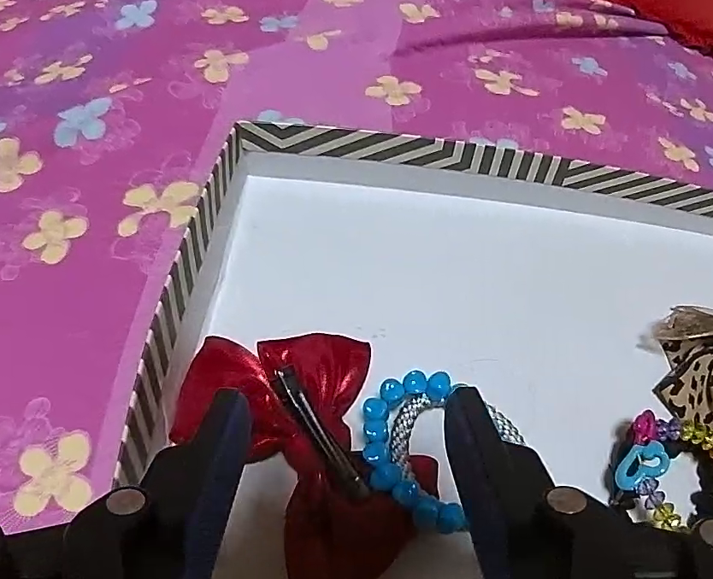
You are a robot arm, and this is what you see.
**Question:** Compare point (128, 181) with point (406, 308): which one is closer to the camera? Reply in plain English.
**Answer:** In the comparison between point (128, 181) and point (406, 308), the closer to the camera is point (406, 308).

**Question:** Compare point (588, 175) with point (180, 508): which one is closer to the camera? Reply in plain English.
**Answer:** In the comparison between point (588, 175) and point (180, 508), the closer to the camera is point (180, 508).

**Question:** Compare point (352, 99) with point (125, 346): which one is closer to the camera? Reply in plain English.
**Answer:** In the comparison between point (352, 99) and point (125, 346), the closer to the camera is point (125, 346).

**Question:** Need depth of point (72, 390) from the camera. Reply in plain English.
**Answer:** The depth of point (72, 390) is 0.199 m.

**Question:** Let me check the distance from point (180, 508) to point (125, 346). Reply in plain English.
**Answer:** The distance separating point (180, 508) and point (125, 346) is roughly 0.154 m.

